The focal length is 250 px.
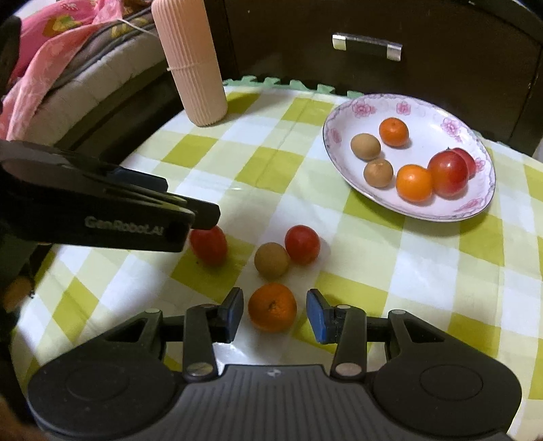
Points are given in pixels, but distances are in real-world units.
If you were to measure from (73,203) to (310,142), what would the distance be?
0.247m

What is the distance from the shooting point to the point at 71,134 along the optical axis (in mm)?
232

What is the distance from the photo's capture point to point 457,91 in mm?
220

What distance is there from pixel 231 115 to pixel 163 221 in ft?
0.868

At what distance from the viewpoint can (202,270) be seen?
0.661ft

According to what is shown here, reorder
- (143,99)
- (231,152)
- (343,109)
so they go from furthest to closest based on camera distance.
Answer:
(143,99) → (231,152) → (343,109)

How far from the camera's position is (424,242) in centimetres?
18.7

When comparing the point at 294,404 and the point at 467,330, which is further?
the point at 467,330

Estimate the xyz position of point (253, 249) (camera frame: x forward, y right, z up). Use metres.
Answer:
(0.207, -0.016, -0.011)

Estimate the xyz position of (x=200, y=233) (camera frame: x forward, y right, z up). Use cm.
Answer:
(18.9, -5.6, 0.2)

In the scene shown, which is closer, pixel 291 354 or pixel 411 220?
pixel 291 354

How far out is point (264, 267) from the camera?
18.1cm

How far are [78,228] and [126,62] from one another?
33.4 centimetres

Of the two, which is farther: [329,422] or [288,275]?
[288,275]

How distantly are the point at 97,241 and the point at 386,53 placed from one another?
13.30 inches

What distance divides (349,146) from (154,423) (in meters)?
0.261

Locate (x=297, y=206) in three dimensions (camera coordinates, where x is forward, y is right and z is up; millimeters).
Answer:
(224, 21, 26)

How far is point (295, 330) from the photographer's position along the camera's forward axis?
0.558 feet

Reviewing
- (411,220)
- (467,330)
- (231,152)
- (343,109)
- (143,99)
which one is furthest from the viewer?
(143,99)

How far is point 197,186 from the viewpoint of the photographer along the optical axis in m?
0.252

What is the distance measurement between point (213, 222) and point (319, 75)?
0.294 meters

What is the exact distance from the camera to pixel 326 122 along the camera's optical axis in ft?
0.753

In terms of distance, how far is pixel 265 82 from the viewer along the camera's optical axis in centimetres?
35.5
